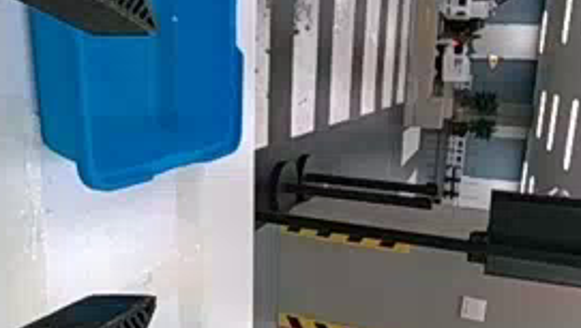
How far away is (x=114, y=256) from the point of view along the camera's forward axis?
1.647 ft

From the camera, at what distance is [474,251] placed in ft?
5.413

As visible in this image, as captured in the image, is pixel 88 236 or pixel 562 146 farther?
pixel 562 146

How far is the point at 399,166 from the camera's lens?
6866 millimetres

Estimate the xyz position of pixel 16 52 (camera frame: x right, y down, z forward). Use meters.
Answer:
(-0.213, -0.087, 0.375)

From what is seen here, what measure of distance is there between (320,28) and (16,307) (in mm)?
2941

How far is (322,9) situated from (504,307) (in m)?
2.150

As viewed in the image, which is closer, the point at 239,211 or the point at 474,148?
the point at 239,211

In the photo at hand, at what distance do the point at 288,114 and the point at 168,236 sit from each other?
2.272 m

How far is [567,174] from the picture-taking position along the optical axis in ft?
24.203

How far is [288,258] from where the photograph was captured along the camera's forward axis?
9.297ft

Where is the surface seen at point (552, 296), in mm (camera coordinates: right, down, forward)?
(1345, 685, 2275)

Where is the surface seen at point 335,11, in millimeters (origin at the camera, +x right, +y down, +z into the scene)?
(332, -1107, 3350)

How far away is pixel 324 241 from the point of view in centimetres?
273.1

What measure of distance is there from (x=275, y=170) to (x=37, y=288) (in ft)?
7.612

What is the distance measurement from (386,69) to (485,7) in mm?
5387

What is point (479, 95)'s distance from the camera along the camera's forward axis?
40.806 ft

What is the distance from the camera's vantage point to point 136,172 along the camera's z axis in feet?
1.335

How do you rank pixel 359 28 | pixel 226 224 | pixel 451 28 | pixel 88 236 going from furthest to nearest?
pixel 451 28
pixel 359 28
pixel 226 224
pixel 88 236

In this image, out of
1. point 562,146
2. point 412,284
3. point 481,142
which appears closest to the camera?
point 412,284

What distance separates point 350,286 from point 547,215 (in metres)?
1.329

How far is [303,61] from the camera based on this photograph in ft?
9.629

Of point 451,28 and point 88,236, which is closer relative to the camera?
point 88,236
